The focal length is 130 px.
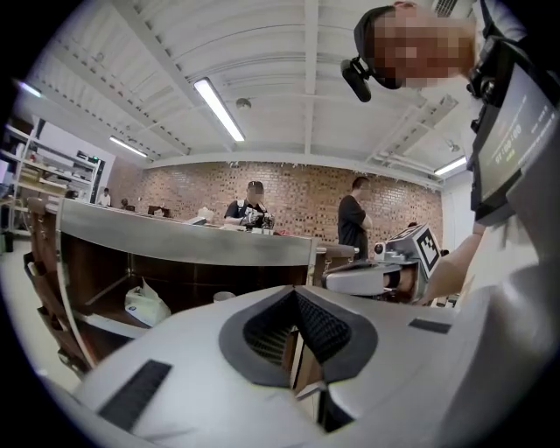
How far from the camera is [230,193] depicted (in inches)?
90.95

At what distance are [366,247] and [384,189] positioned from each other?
168.1 cm

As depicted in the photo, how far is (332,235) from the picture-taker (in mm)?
2148

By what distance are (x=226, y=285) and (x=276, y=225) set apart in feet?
5.457

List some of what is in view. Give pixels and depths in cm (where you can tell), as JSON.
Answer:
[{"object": "white bag", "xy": [144, 306]}, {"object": "counter", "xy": [197, 236], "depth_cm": 23.7}]

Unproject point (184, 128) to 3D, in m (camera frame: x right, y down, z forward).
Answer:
(-1.909, -1.783, 1.827)

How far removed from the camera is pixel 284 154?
2317 mm

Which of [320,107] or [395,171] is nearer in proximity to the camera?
[320,107]

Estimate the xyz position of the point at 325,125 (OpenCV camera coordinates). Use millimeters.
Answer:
(606, -1465, 1699)

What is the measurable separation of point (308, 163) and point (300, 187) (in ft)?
1.602

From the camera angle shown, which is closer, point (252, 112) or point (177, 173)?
point (252, 112)

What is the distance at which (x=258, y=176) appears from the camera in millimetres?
2339

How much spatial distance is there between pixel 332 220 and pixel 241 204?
60.38 inches

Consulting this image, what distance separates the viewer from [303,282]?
374mm

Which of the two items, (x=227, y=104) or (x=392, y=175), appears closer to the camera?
(x=227, y=104)

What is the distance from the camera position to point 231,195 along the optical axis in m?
2.306

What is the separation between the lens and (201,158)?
241.2cm

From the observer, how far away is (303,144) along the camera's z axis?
227.8cm
